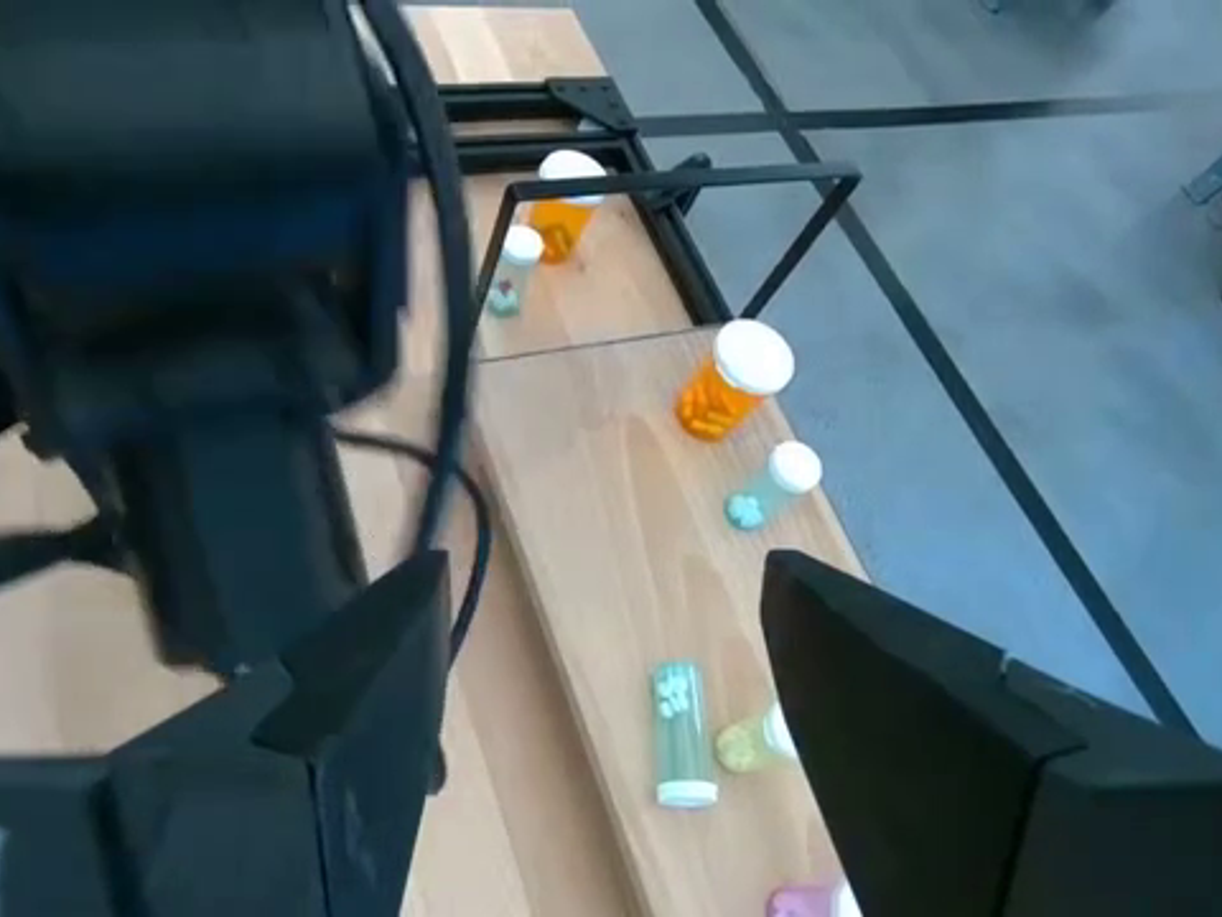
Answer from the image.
**Question:** Sliding a ruler held flat across the picture from its top edge downward, which of the white cap at <754, 357> or the yellowish bottle at <754, 747> does the ruler reach first?
a: the white cap b: the yellowish bottle
**Answer:** a

**Question:** Which is nearer to bumping into the bottom border of the picture: the white cap at <754, 357> or the yellowish bottle at <754, 747>?
a: the yellowish bottle b: the white cap
**Answer:** a

